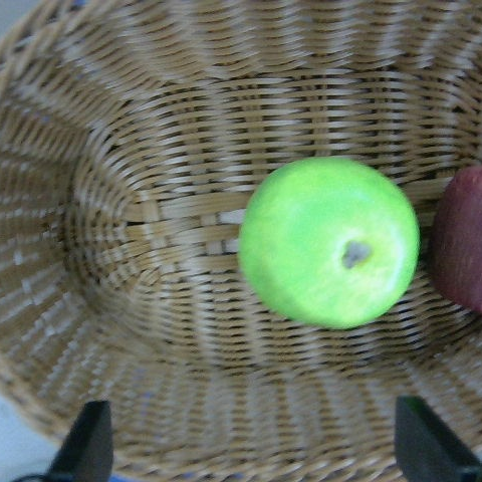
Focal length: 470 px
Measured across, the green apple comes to 8 cm.
